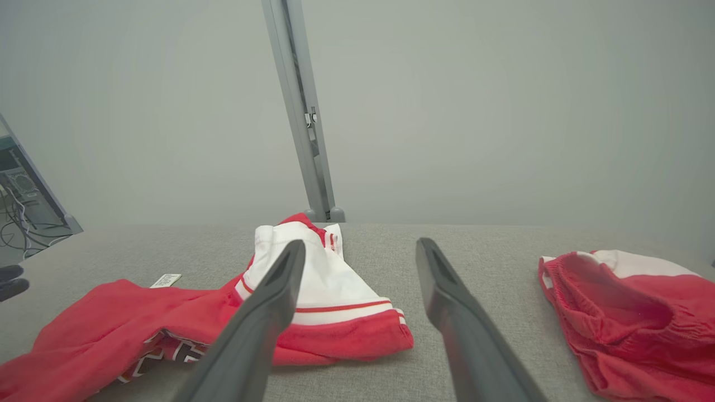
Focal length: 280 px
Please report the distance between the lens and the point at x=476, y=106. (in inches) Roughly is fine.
22in

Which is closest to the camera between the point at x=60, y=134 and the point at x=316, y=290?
The point at x=316, y=290

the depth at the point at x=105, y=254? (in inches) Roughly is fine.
17in

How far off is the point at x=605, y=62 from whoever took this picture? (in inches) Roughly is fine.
19in

